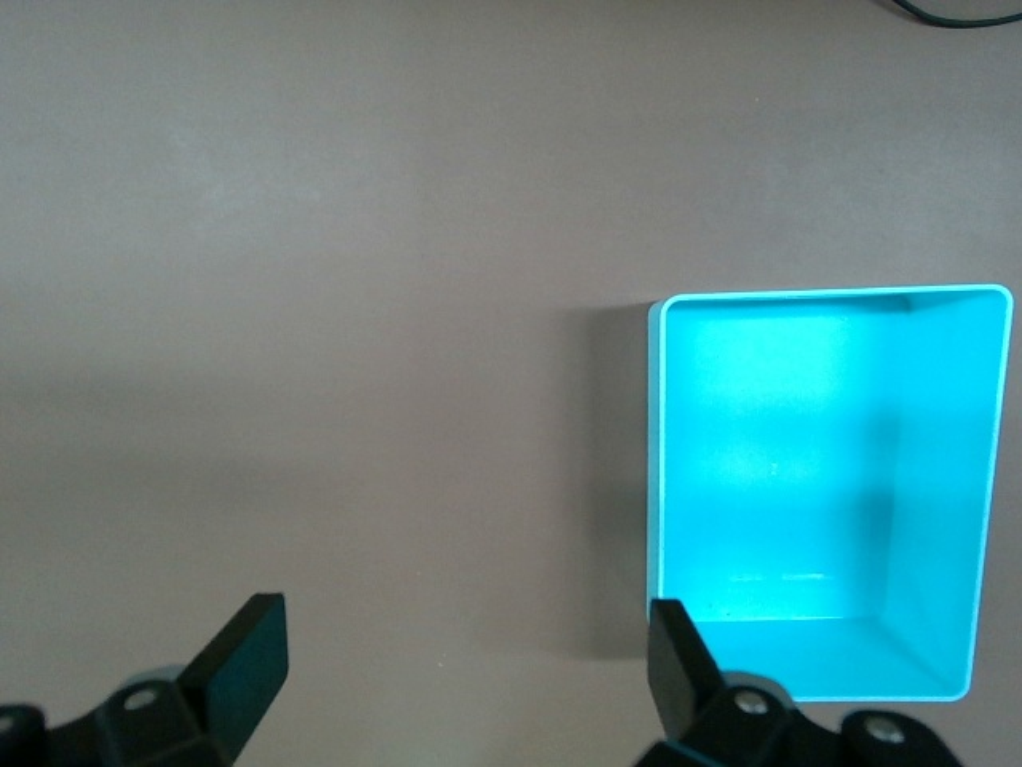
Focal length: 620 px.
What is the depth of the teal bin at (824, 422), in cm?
49.8
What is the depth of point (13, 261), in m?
0.54
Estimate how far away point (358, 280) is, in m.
0.53
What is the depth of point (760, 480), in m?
0.55
